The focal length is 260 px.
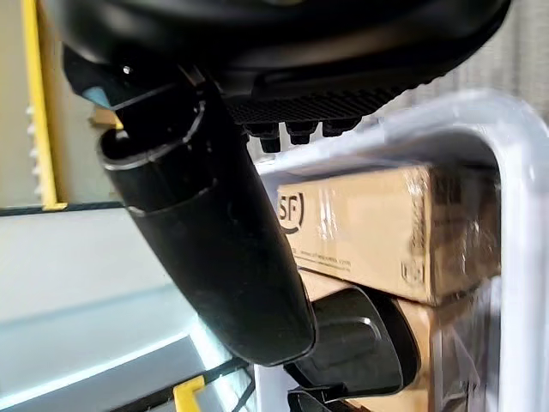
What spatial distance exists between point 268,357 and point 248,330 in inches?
0.70

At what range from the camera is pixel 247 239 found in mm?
74

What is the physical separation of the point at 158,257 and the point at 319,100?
62 millimetres

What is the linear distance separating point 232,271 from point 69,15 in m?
0.07

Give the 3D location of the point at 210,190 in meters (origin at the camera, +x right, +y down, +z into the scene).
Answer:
(-0.015, -0.006, 0.064)

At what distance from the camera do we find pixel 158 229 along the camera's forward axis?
66 millimetres

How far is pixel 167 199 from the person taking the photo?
6.1 centimetres

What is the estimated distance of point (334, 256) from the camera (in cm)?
34.7

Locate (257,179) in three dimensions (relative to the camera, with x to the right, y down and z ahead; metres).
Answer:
(-0.005, -0.010, 0.076)

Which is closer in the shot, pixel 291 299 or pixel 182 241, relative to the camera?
pixel 182 241

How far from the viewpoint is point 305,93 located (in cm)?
6.3

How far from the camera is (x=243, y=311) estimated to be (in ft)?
0.28

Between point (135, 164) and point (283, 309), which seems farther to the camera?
point (283, 309)

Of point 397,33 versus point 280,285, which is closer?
point 397,33

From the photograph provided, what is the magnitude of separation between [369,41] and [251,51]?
0.076 feet

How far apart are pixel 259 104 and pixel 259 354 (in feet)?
0.29

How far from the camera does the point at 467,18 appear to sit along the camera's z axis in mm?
48

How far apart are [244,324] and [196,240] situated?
3.8 centimetres

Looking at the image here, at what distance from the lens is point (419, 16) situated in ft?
0.15

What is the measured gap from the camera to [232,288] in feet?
0.26

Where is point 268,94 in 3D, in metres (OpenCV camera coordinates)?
(-0.001, -0.028, 0.062)
